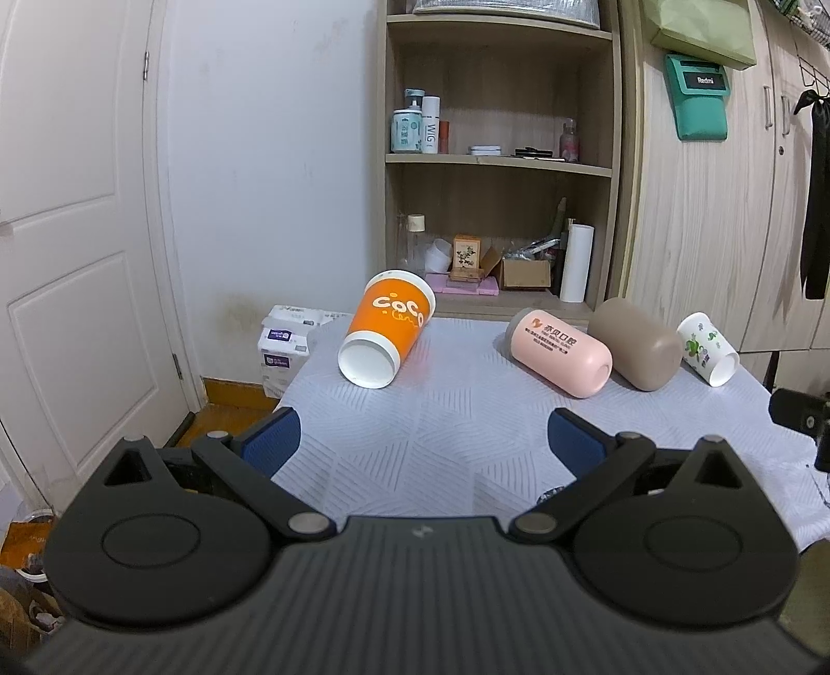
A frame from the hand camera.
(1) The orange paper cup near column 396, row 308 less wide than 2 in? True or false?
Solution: false
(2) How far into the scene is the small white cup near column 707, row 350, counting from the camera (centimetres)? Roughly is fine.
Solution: roughly 38 cm
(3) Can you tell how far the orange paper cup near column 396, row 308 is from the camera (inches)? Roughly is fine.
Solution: roughly 16 in
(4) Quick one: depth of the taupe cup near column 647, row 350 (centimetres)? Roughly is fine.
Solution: roughly 35 cm
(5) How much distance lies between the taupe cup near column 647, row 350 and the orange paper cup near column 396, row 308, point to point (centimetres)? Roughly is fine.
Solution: roughly 27 cm
